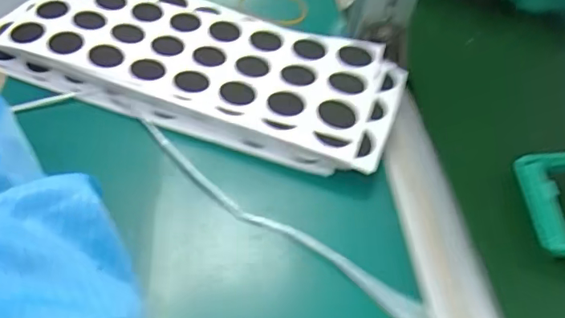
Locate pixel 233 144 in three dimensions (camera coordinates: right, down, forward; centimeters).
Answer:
(-3.7, -1.1, 37.9)

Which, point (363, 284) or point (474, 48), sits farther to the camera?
point (474, 48)

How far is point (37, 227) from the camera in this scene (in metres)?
0.226

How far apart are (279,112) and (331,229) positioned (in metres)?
0.091

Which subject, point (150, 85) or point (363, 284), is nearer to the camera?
point (363, 284)

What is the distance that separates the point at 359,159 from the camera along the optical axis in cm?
35.6

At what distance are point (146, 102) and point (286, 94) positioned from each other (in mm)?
107

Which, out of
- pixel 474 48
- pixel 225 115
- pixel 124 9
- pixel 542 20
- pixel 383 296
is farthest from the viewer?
pixel 542 20

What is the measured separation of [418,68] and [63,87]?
0.299m

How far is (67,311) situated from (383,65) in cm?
31.5

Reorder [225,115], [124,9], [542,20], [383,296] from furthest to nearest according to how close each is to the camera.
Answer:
1. [542,20]
2. [124,9]
3. [225,115]
4. [383,296]

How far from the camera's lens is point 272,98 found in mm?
382

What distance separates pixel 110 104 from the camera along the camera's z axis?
1.283ft

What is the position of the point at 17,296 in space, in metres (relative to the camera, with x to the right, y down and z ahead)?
(-0.107, 0.056, 0.196)

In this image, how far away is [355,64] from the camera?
1.367ft

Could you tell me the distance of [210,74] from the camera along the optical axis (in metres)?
0.394

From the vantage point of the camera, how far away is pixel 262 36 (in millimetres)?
433

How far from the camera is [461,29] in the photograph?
525 millimetres

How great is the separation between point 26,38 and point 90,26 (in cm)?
5.3

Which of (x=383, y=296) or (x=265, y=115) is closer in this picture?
(x=383, y=296)

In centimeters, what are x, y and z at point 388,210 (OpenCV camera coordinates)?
(6.9, 3.4, 35.9)

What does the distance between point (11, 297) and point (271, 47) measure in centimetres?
29.5

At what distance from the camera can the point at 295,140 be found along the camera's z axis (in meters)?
0.363
